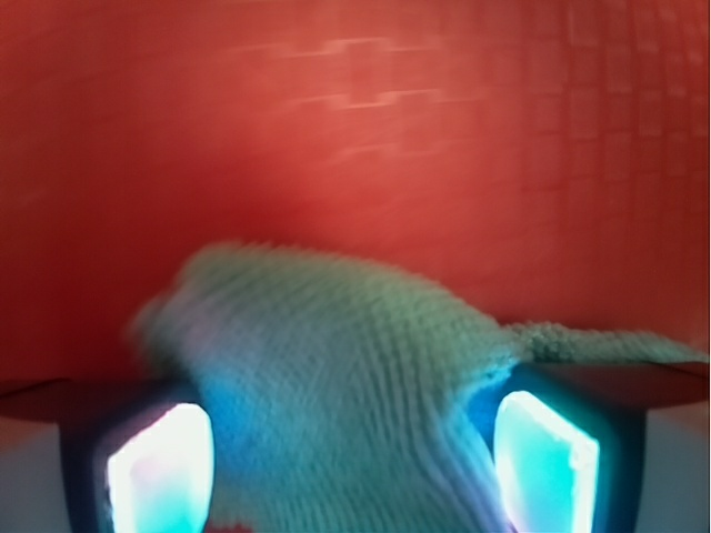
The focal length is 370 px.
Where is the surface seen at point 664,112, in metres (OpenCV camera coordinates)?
(0.092, -0.045, 0.093)

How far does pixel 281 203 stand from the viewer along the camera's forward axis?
0.081 m

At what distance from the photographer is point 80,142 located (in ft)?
0.228

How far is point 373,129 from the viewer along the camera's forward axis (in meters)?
0.082

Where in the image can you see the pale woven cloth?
(332, 366)

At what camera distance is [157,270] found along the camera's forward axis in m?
0.079

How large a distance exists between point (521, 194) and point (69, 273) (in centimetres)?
10.5

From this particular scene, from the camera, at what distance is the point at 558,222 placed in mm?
92

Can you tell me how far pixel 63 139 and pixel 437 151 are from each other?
3.12 inches

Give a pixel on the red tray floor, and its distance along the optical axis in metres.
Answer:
(389, 134), 0.082 metres

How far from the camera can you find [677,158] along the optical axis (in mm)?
94

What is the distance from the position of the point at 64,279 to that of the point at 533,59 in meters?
0.118

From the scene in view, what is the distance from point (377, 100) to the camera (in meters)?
0.081

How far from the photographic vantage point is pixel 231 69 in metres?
0.074

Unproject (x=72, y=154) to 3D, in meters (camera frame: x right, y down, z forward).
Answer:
(-0.053, -0.023, 0.070)

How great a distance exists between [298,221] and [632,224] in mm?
91
